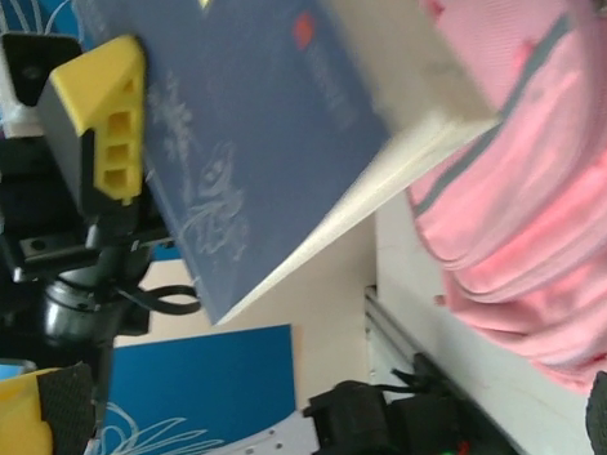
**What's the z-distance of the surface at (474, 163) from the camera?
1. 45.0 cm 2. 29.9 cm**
2

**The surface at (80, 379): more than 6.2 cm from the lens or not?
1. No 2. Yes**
2

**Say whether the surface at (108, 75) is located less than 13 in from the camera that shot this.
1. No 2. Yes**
2

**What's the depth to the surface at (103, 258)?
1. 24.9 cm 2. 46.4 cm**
1

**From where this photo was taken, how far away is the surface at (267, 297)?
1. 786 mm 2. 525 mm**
1

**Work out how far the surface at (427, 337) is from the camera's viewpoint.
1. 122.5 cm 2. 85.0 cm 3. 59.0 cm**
3

